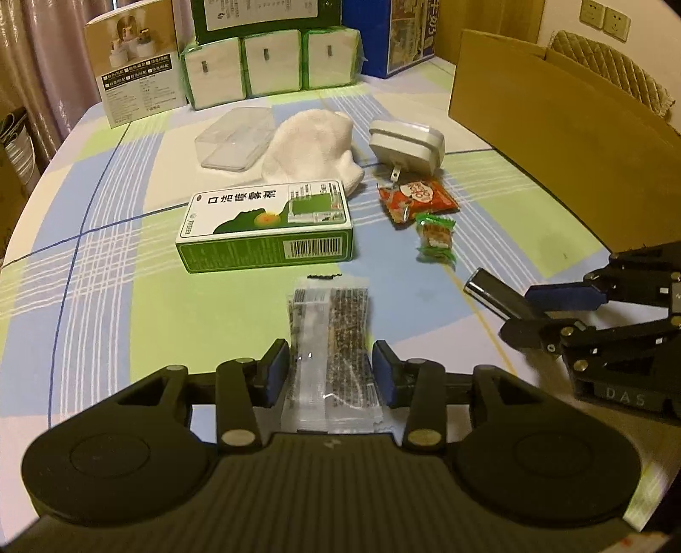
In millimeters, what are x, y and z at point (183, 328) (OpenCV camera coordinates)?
(-92, 36, 181)

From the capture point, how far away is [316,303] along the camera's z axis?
0.529 feet

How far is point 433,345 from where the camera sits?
175 mm

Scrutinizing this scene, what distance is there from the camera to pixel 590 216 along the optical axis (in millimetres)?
236

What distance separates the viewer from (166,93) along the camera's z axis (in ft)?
1.210

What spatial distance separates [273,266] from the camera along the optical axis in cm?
21.2

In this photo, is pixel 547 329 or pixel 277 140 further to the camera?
pixel 277 140

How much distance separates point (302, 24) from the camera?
1.110 feet

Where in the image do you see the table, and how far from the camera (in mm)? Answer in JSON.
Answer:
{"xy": [106, 272], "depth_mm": 207}

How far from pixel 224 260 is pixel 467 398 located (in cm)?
16.8

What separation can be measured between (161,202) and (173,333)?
140 mm

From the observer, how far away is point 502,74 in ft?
0.861

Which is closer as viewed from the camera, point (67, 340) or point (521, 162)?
point (67, 340)

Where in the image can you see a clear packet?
(331, 340)

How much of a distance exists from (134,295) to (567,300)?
0.288 meters

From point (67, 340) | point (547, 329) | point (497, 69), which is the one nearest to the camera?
point (547, 329)

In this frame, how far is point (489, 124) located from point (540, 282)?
0.710 feet

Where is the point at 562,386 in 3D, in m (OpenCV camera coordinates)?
(0.144, 0.073, 0.152)

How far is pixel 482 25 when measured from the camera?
60.0 cm
